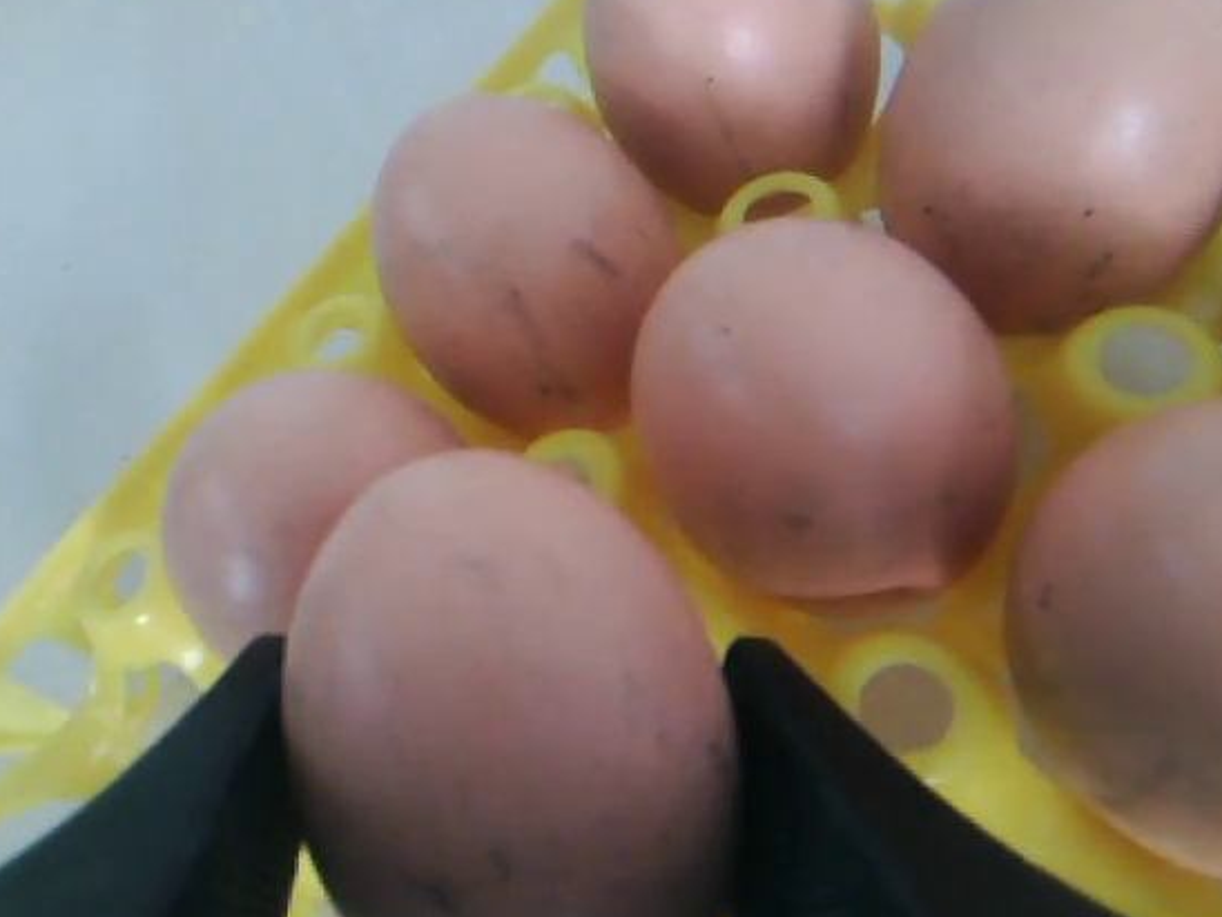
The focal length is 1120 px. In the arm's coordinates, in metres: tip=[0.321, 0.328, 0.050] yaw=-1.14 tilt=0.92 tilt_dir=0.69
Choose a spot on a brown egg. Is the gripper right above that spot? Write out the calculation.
Brown egg: pixel (507, 717)
Going straight down, the gripper lands at: (520, 742)
Gap right in the image: about 0.010 m
Gap up in the image: about -0.008 m (measured in the arm's xy plane; from this camera angle, the point appears above the landing spot)
Image right, in the arm's axes = (cos(yaw), sin(yaw)) = (cos(-1.14), sin(-1.14)) = (0.418, -0.909)
Image up, in the arm's axes = (-sin(yaw), cos(yaw)) = (0.909, 0.418)
Move = gap right * image right + gap up * image up = 0.010 * (0.418, -0.909) + (-0.008) * (0.909, 0.418) = (-0.003, -0.012) m
Goal = tip + move = (0.321, 0.328) + (-0.003, -0.012) = (0.318, 0.316) m
Length of the move = sqrt((-0.003)^2 + (-0.012)^2) = 0.012 m
Lined up (within 0.02 m)? 0.012 < 0.02, so yes
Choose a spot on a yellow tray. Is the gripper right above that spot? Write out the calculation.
Yellow tray: pixel (59, 706)
Going straight down, the gripper lands at: (520, 742)
Gap right in the image: about -0.092 m
Gap up in the image: about 0.022 m
Image right, in the arm's axes = (cos(yaw), sin(yaw)) = (cos(-1.14), sin(-1.14)) = (0.418, -0.909)
Image up, in the arm's axes = (-sin(yaw), cos(yaw)) = (0.909, 0.418)
Move = gap right * image right + gap up * image up = -0.092 * (0.418, -0.909) + 0.022 * (0.909, 0.418) = (-0.018, 0.093) m
Goal = tip + move = (0.321, 0.328) + (-0.018, 0.093) = (0.303, 0.421) m
Length of the move = sqrt((-0.018)^2 + 0.093^2) = 0.095 m
Lined up (within 0.02 m)? 0.095 >= 0.02, so no
